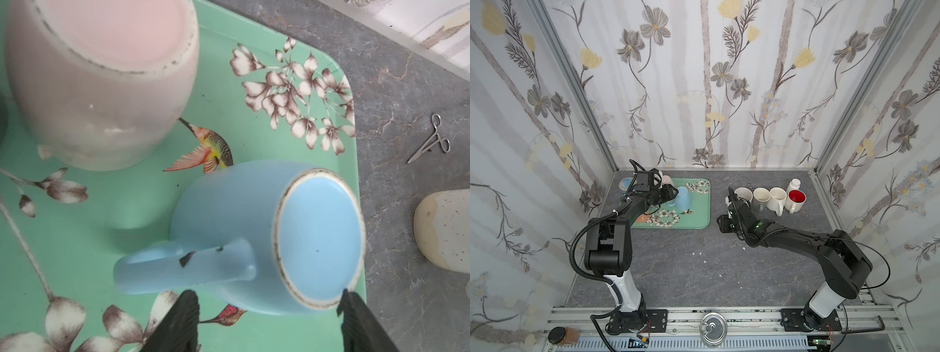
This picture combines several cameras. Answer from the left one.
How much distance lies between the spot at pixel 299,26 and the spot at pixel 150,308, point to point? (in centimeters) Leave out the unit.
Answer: 27.0
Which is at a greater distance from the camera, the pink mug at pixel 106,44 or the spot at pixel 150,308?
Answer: spot at pixel 150,308
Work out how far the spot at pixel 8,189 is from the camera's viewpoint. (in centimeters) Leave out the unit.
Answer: 16.5
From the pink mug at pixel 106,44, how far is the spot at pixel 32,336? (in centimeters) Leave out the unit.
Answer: 14.7
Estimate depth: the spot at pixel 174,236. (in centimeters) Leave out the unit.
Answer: 18.6
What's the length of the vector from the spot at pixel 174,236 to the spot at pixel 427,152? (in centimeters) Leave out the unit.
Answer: 36.5
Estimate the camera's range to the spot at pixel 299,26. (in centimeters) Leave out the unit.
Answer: 28.0
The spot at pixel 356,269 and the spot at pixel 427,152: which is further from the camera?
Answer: spot at pixel 427,152
